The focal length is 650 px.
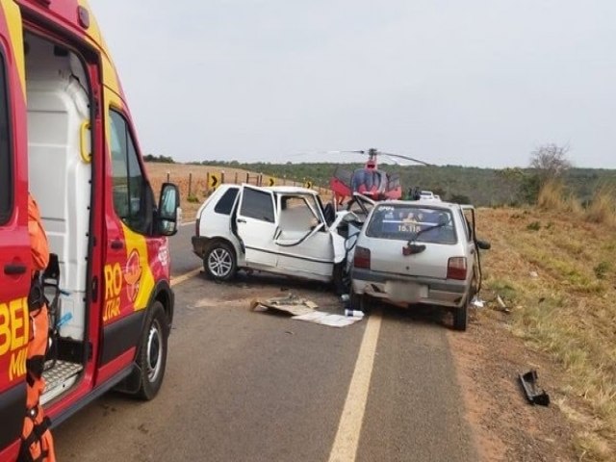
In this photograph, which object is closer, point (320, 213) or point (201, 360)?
point (201, 360)

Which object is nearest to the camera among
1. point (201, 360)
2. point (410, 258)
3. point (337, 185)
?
point (201, 360)

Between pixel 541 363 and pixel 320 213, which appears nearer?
pixel 541 363

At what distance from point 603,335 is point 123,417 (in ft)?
27.9

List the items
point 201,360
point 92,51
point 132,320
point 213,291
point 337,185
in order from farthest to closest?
point 337,185 → point 213,291 → point 201,360 → point 132,320 → point 92,51

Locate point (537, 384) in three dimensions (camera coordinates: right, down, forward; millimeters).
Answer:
(2235, 1495, 6340)

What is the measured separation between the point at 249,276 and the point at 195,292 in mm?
2006

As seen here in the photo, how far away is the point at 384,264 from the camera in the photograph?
28.0 ft

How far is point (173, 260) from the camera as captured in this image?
41.5 ft

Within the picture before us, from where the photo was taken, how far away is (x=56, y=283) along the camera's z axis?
398cm

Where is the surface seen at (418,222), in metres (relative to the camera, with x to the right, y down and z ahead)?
(1.49, -0.11, 8.80)

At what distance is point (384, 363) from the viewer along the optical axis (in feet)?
21.7

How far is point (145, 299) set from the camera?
15.9 ft

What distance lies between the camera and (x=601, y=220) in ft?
95.0

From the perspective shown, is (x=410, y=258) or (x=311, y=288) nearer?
(x=410, y=258)

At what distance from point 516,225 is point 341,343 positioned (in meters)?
23.0

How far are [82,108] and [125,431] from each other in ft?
7.16

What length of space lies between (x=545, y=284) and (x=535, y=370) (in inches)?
315

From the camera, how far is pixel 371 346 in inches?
287

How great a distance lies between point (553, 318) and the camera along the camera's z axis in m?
9.98

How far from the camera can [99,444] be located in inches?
167

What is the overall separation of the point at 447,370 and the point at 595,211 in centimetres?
2569

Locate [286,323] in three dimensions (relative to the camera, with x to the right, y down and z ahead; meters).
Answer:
(-0.27, 1.16, 8.16)
